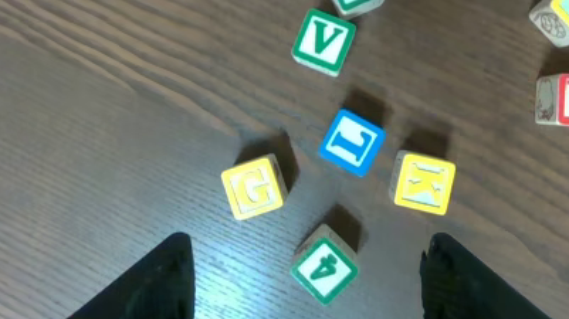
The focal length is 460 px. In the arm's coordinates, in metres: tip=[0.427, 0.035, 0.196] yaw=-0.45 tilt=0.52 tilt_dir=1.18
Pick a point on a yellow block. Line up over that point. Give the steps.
Yellow block: pixel (251, 180)
Spot straight below the gripper: (313, 171)
Error right in the picture ≈ -0.035 m
Error up in the picture ≈ -0.004 m
Picture right, in the arm's axes = (cos(yaw), sin(yaw)) = (cos(-0.45), sin(-0.45)) = (0.900, -0.435)
Picture up, in the arm's axes = (-sin(yaw), cos(yaw)) = (0.435, 0.900)
Move = error right × picture right + error up × picture up = -0.035 × (0.900, -0.435) + (-0.004) × (0.435, 0.900) = (-0.033, 0.012) m
Goal = tip + move = (0.427, 0.035) + (-0.033, 0.012) = (0.394, 0.047) m
Length of the move = √((-0.033)² + 0.012²) = 0.035 m
Lined up before moving (within 0.02 m)? 0.035 ≥ 0.02, so no
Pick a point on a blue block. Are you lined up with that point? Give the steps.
Blue block: pixel (349, 148)
Spot straight below the gripper: (313, 171)
Error right in the picture ≈ 0.021 m
Error up in the picture ≈ 0.016 m
Picture right, in the arm's axes = (cos(yaw), sin(yaw)) = (cos(-0.45), sin(-0.45)) = (0.900, -0.435)
Picture up, in the arm's axes = (-sin(yaw), cos(yaw)) = (0.435, 0.900)
Move = error right × picture right + error up × picture up = 0.021 × (0.900, -0.435) + 0.016 × (0.435, 0.900) = (0.026, 0.005) m
Goal = tip + move = (0.427, 0.035) + (0.026, 0.005) = (0.453, 0.040) m
Length of the move = √(0.026² + 0.005²) = 0.026 m
Lined up (within 0.02 m)? 0.026 ≥ 0.02, so no
